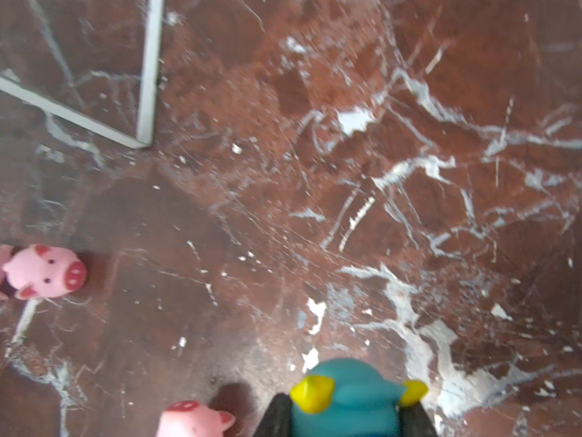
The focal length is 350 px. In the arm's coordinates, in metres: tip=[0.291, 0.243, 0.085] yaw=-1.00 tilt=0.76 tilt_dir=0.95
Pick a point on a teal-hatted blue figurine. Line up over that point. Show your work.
Teal-hatted blue figurine: pixel (348, 403)
Going straight down, the gripper lands at: (337, 410)
Gap right in the picture ≈ 0.008 m
Gap up in the picture ≈ 0.005 m
Picture right, in the arm's axes = (cos(yaw), sin(yaw)) = (cos(-1.00), sin(-1.00)) = (0.540, -0.841)
Picture up, in the arm's axes = (-sin(yaw), cos(yaw)) = (0.841, 0.540)
Move = gap right × picture right + gap up × picture up = 0.008 × (0.540, -0.841) + 0.005 × (0.841, 0.540) = (0.009, -0.004) m
Goal = tip + move = (0.291, 0.243) + (0.009, -0.004) = (0.300, 0.239) m
Length of the move = √(0.009² + (-0.004)²) = 0.010 m
Lined up to begin with (within 0.02 m)? 0.010 < 0.02, so yes
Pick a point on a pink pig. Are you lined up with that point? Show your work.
Pink pig: pixel (45, 270)
Going straight down, the gripper lands at: (337, 410)
Gap right in the picture ≈ -0.216 m
Gap up in the picture ≈ 0.045 m
Picture right, in the arm's axes = (cos(yaw), sin(yaw)) = (cos(-1.00), sin(-1.00)) = (0.540, -0.841)
Picture up, in the arm's axes = (-sin(yaw), cos(yaw)) = (0.841, 0.540)
Move = gap right × picture right + gap up × picture up = -0.216 × (0.540, -0.841) + 0.045 × (0.841, 0.540) = (-0.079, 0.206) m
Goal = tip + move = (0.291, 0.243) + (-0.079, 0.206) = (0.212, 0.449) m
Length of the move = √((-0.079)² + 0.206²) = 0.221 m
Lined up (within 0.02 m)? 0.221 ≥ 0.02, so no
